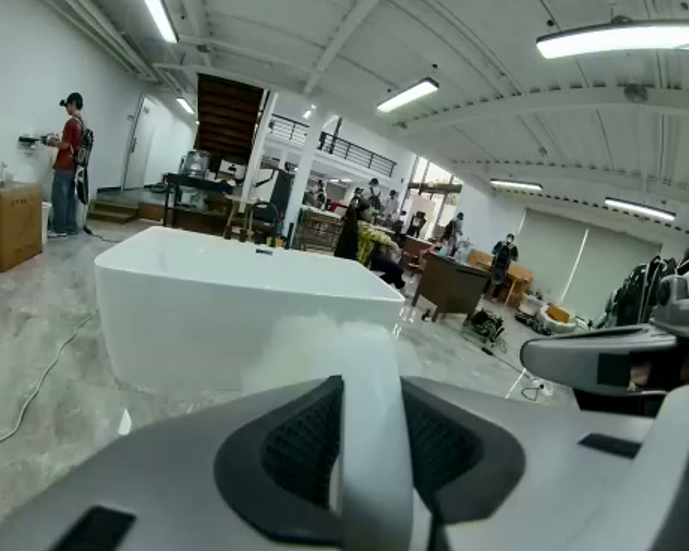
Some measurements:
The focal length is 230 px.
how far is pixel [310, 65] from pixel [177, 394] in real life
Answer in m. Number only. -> 3.86
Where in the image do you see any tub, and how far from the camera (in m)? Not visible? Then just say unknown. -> [240, 313], 0.87 m
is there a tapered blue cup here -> No
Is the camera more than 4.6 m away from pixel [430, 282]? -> No
